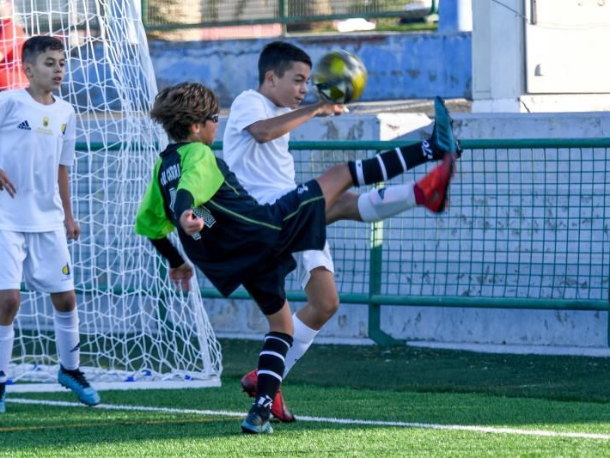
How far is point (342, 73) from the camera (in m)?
11.555
